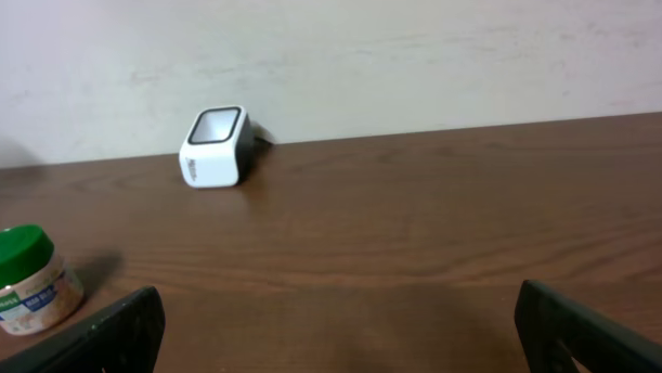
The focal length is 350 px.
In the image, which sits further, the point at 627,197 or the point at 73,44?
the point at 73,44

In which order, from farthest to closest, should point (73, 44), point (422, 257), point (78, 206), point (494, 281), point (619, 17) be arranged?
point (73, 44) > point (78, 206) > point (619, 17) > point (422, 257) > point (494, 281)

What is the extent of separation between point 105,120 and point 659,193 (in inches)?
32.37

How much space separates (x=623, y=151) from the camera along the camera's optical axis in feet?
1.464

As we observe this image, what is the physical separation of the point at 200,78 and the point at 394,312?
0.490 metres

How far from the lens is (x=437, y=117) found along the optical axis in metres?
0.571

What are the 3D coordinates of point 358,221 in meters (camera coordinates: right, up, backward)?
(0.031, -0.040, -0.401)

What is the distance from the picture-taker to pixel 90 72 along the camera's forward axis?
1.972ft

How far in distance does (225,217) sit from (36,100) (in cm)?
49.0

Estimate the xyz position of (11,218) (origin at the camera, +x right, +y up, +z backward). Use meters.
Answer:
(-0.483, -0.049, -0.530)

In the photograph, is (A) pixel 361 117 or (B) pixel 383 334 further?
(A) pixel 361 117

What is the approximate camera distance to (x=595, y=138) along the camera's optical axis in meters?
0.486

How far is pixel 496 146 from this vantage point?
50.3 centimetres

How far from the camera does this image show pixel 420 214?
15.58 inches

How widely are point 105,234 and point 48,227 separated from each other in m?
0.113

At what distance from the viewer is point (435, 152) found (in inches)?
20.37

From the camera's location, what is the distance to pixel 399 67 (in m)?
0.539

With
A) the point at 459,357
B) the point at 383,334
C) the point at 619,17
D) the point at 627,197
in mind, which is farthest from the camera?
the point at 619,17

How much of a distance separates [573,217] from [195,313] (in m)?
0.381

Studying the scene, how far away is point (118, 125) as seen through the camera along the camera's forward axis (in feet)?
2.128

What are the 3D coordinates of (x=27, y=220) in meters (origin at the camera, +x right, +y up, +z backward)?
(-0.449, -0.051, -0.519)

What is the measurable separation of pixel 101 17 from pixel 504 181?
2.110ft

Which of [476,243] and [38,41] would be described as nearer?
[476,243]
